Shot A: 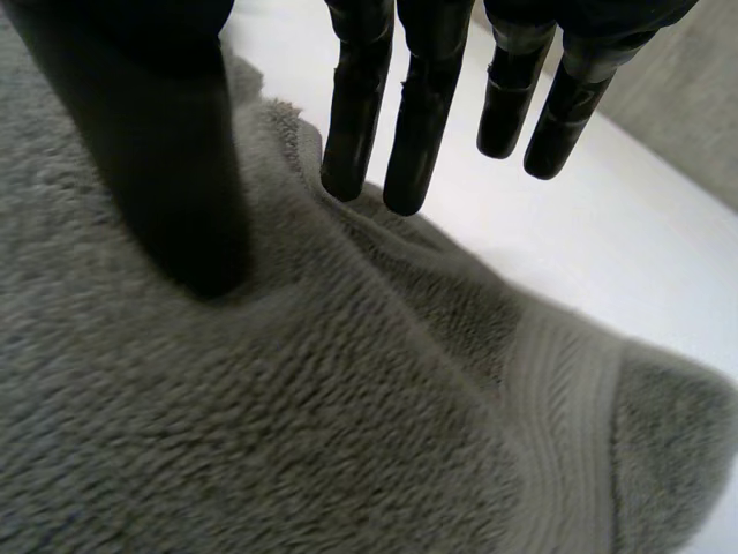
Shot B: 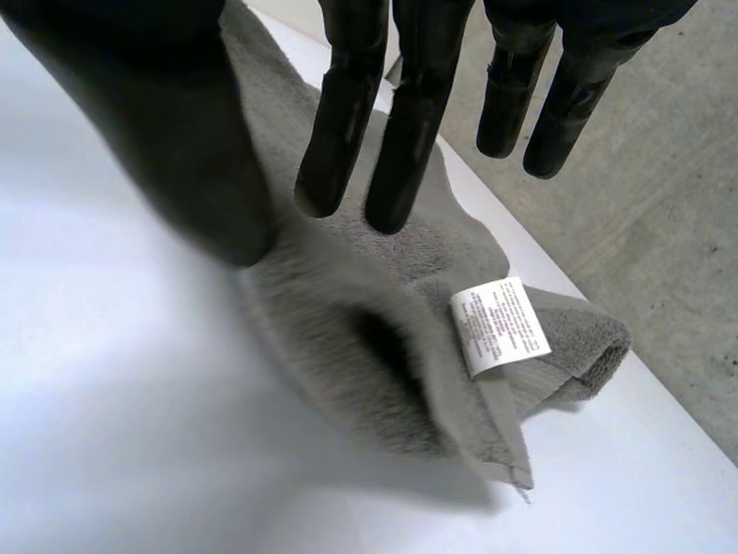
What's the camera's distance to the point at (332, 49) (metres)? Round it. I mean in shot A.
0.53 metres or so.
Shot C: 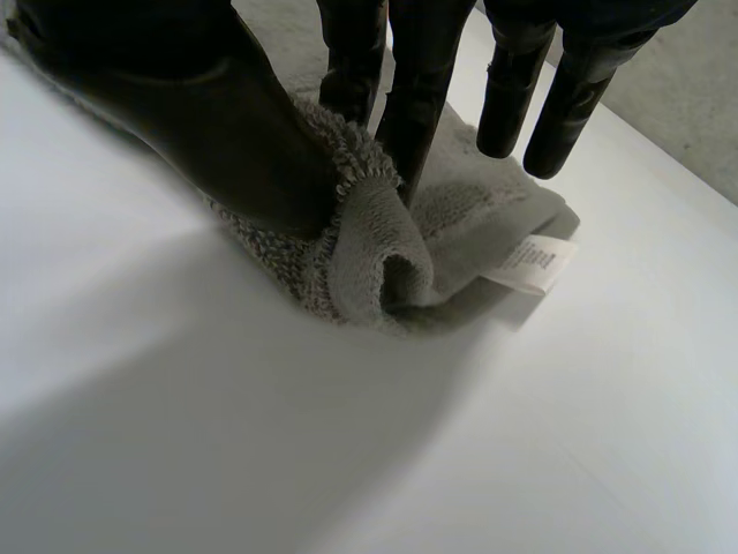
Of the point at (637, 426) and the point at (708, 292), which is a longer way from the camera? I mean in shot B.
That's the point at (708, 292).
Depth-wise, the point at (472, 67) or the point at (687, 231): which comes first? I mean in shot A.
I'd say the point at (687, 231).
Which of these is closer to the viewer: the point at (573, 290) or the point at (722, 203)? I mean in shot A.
The point at (573, 290) is nearer the lens.
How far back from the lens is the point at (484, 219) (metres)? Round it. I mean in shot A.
0.42 metres or so.
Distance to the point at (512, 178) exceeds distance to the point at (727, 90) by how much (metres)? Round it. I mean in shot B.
My estimate is 0.20 metres.
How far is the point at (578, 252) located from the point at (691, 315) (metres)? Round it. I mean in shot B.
About 0.16 metres.
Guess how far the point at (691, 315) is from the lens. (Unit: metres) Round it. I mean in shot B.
0.56 metres.
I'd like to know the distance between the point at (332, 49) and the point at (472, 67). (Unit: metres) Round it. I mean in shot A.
Close to 0.18 metres.
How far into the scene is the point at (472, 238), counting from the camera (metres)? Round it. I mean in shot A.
The camera is 0.41 metres from the point at (472, 238).
